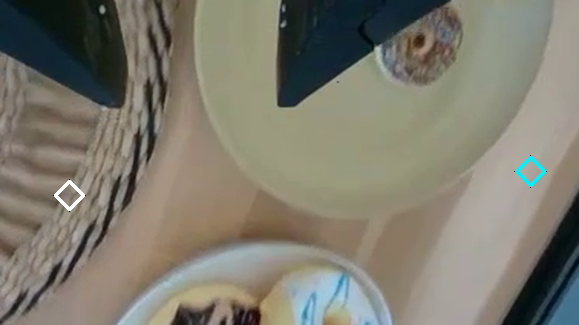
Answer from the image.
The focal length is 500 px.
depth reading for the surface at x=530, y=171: 13.4 inches
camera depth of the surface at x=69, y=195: 9.7 inches
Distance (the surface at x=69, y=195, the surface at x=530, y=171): 11.4 inches
